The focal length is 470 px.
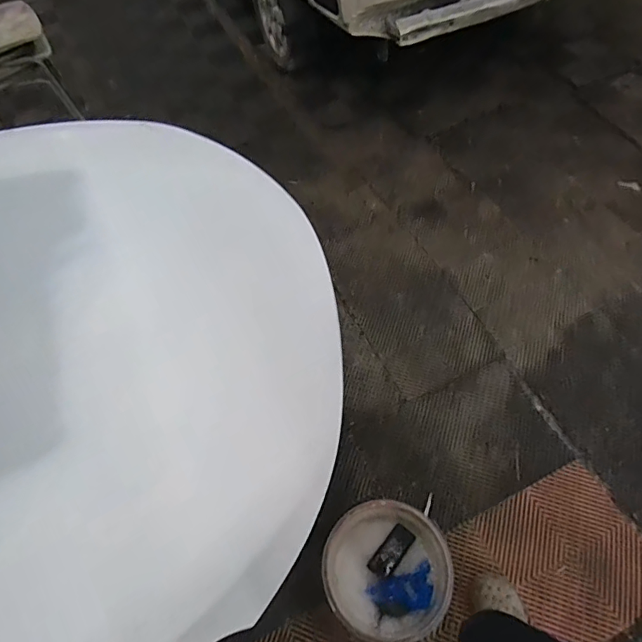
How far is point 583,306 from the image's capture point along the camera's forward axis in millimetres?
1791

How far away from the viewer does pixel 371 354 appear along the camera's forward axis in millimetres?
1756

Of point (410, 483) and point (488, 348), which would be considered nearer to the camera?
point (410, 483)

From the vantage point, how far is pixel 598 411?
1554 mm

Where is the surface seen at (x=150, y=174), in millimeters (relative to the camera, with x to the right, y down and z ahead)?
(-402, -345, 1104)

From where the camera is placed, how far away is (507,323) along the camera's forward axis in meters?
1.762

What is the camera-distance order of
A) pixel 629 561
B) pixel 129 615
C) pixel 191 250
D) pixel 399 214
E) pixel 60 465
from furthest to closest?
pixel 399 214
pixel 629 561
pixel 191 250
pixel 60 465
pixel 129 615

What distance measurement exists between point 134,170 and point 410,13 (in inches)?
65.03

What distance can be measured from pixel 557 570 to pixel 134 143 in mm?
1606

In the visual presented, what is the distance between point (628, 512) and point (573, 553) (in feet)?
0.752

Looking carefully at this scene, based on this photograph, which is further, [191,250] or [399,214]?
[399,214]

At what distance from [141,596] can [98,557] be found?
0.287 feet

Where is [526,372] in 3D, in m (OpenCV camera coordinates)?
(0.714, 0.179, 1.627)

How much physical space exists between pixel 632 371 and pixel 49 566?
1.678m

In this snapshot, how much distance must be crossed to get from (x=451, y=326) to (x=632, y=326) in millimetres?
675

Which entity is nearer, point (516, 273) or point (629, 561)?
point (629, 561)

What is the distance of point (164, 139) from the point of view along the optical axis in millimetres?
1171

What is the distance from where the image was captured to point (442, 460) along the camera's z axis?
1510mm

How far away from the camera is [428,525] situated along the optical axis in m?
1.156

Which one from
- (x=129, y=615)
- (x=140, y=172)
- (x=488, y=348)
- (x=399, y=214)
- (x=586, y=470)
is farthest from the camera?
(x=399, y=214)

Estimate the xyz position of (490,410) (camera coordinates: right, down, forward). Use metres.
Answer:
(0.569, 0.301, 1.573)

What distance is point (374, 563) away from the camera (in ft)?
4.009

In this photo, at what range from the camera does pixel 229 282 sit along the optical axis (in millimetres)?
942
